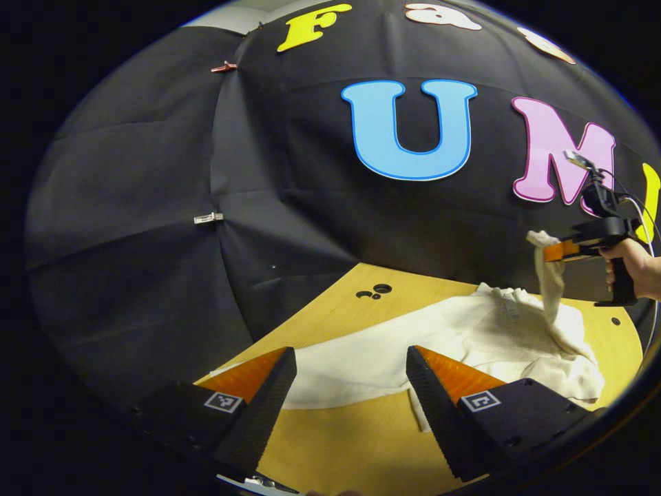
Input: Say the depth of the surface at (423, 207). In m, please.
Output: about 0.521 meters
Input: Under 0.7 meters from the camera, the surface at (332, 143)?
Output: yes
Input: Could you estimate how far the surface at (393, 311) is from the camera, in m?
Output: about 0.511 meters
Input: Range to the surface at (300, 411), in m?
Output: about 0.244 meters
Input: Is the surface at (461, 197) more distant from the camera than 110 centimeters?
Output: no
